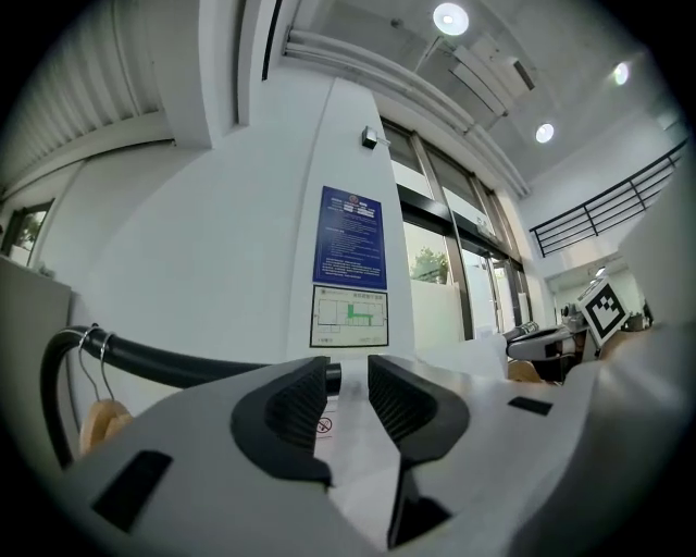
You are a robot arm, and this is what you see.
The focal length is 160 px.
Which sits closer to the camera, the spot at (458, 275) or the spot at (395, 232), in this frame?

the spot at (395, 232)

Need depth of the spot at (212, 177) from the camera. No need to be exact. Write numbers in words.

twenty inches

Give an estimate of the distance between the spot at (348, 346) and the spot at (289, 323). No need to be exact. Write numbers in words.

eight inches

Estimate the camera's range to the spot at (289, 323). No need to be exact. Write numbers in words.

nineteen inches

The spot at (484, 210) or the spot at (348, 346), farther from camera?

the spot at (484, 210)

